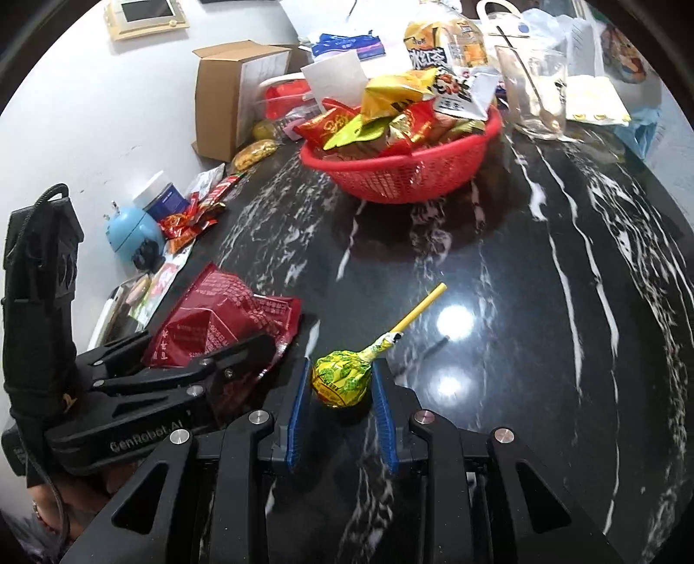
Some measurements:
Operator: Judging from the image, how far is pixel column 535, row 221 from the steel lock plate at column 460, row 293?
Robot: I don't see any steel lock plate in this image.
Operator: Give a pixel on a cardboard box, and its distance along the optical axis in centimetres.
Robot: column 230, row 96, 35.2 centimetres
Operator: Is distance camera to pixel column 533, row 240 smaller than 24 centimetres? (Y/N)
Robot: Y
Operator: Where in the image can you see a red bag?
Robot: column 217, row 323
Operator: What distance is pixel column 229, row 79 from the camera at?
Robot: 32.2 centimetres
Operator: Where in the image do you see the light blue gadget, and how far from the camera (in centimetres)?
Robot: column 130, row 232, 30.1 centimetres
